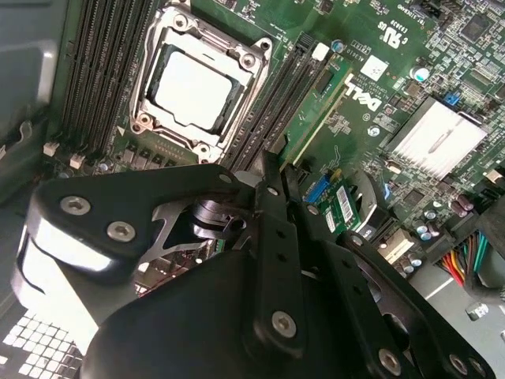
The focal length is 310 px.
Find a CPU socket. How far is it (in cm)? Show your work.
Location: (200, 80)
Edges: (167, 138), (218, 30)
Span in pixels = sqrt((218 - 167)**2 + (138 - 30)**2) = 119 px
Real span ~ 8.2 cm
Distance from the camera = focal length * real span / span in pixels = 310 * 8.2 / 119 = 21.4 cm
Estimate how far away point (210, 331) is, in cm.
6.4
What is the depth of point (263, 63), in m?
0.197
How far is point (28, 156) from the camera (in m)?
0.236
